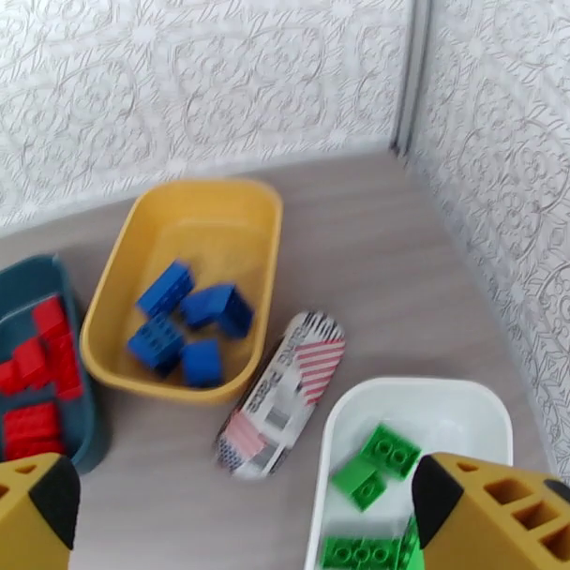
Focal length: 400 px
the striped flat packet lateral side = Right
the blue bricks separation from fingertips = 30 centimeters
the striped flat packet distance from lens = 32 centimeters
